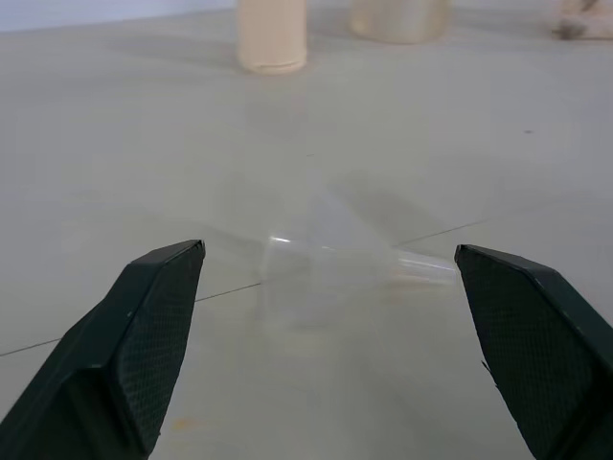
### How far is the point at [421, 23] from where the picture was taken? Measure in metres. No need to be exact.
0.39 metres.

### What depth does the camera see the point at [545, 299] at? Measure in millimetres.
67 millimetres.

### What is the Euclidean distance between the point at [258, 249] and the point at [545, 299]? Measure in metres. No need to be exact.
0.14 metres.

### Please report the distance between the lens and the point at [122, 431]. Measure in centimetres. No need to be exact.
6 centimetres.

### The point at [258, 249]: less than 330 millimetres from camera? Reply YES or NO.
YES.

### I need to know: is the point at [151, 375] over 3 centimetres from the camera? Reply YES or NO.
YES.

